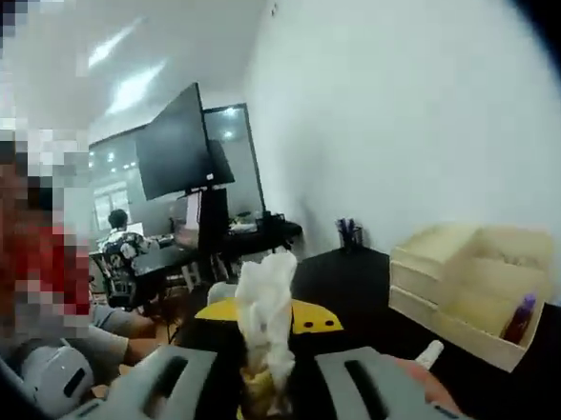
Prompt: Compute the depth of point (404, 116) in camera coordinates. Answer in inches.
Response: 17.3 in

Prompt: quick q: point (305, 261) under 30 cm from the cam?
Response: no

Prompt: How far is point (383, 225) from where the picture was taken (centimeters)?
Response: 65.1 cm

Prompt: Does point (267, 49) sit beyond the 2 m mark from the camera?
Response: no

